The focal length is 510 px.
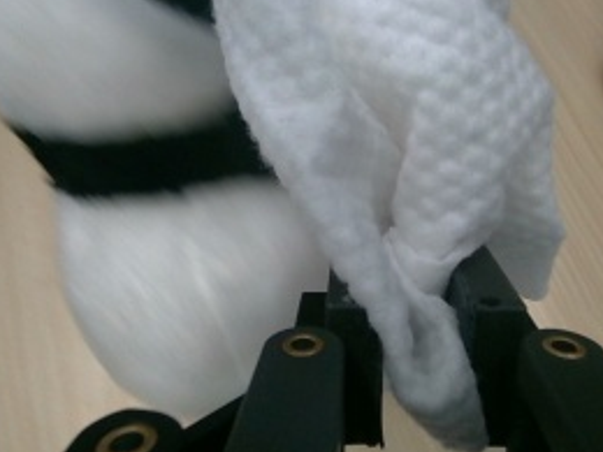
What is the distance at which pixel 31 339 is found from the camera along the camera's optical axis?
26.0 cm

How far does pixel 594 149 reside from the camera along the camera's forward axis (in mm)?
310

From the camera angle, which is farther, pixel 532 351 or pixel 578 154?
pixel 578 154

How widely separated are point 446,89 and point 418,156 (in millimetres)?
11

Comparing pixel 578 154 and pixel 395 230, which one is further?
pixel 578 154

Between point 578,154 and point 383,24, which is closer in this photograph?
point 383,24

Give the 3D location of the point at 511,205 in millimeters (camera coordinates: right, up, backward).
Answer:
(39, 4, -89)

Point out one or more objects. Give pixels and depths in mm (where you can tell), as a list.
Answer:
- blurred panda (163, 272)
- tissue (407, 147): 81 mm

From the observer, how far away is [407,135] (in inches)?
3.20

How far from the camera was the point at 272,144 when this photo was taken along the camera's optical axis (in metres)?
0.084

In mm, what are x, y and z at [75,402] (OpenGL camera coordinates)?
(-106, -83, -249)

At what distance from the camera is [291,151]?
8.2cm

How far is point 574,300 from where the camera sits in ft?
0.884

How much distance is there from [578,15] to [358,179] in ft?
1.215

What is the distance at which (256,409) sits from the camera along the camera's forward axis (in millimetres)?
58

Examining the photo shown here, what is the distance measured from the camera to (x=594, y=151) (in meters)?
0.309

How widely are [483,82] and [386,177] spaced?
0.072 ft

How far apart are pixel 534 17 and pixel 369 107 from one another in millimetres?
345
